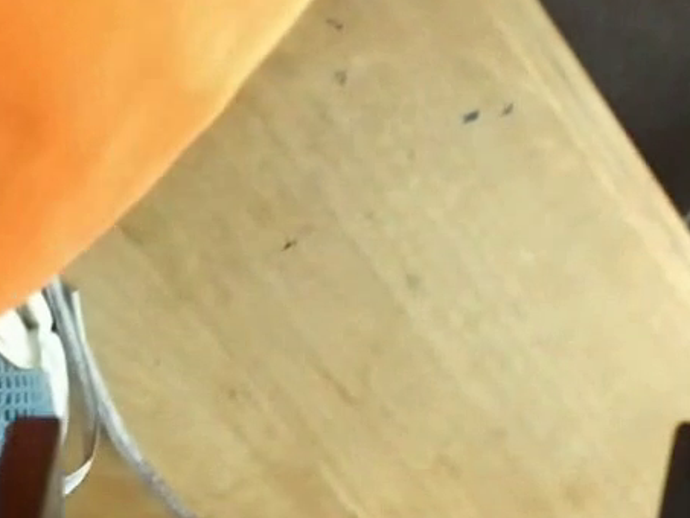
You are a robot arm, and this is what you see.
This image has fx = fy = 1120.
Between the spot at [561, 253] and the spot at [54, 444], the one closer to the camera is the spot at [54, 444].
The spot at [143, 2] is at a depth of 15.0cm.
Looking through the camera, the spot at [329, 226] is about 36.8cm away.
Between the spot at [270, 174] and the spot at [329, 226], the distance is 2.7cm.
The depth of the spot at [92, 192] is 15.9cm.
